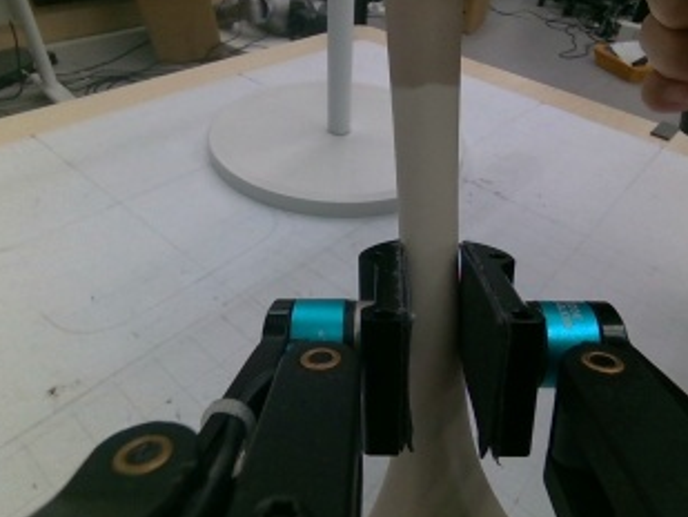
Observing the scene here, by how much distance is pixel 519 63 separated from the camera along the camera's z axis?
2.501 meters

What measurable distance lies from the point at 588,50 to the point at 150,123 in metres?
3.020

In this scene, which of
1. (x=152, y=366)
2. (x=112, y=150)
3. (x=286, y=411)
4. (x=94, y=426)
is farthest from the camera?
(x=112, y=150)

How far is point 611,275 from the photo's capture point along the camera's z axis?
0.975 feet

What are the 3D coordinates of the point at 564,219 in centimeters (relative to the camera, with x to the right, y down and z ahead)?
(16.2, -2.9, 34.1)

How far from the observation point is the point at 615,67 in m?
2.377

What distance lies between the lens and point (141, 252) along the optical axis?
0.997ft

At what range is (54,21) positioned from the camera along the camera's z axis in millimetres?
2356

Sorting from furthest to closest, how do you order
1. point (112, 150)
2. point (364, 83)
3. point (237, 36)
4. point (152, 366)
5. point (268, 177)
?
point (237, 36) → point (364, 83) → point (112, 150) → point (268, 177) → point (152, 366)

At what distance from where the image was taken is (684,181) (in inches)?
15.29

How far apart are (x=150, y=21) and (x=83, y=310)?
225.2 centimetres

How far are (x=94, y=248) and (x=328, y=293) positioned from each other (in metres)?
0.147

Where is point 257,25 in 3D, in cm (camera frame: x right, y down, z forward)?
(-43.7, -118.7, 250.9)

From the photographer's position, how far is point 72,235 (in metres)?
0.316

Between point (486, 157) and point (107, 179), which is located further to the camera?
point (486, 157)

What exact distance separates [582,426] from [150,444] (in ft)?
0.178

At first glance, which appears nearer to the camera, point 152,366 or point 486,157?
point 152,366

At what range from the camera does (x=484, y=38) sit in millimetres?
2798

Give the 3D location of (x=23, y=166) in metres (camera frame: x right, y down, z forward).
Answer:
(-0.234, -0.068, 0.374)

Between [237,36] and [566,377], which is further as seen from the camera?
[237,36]

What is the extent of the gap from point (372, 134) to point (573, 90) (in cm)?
227.3

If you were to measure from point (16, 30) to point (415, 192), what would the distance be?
243.3cm

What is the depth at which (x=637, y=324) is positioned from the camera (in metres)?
0.265
